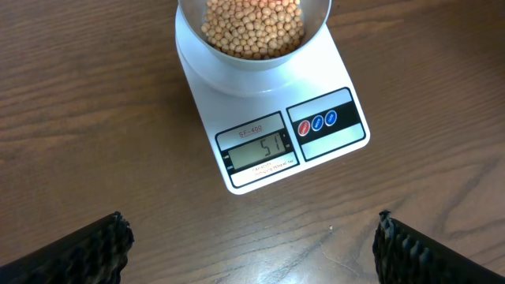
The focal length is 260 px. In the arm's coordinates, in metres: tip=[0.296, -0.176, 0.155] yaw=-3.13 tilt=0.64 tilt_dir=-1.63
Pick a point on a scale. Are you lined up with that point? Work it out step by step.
Scale: at (282, 117)
Spot straight below the gripper: (244, 205)
Offset right in the image ≈ 0.036 m
Offset up in the image ≈ 0.086 m
Image right, in the arm's axes = (cos(yaw), sin(yaw)) = (cos(-3.13), sin(-3.13)) = (-1.000, -0.012)
Image up, in the arm's axes = (-sin(yaw), cos(yaw)) = (0.012, -1.000)
Move = offset right × image right + offset up × image up = 0.036 × (-1.000, -0.012) + 0.086 × (0.012, -1.000) = (-0.035, -0.086) m
New position = tip + move = (0.296, -0.176) + (-0.035, -0.086) = (0.261, -0.262) m
Length of the move = √((-0.035)² + (-0.086)²) = 0.093 m
Lined up (within 0.02 m)? 0.093 ≥ 0.02, so no
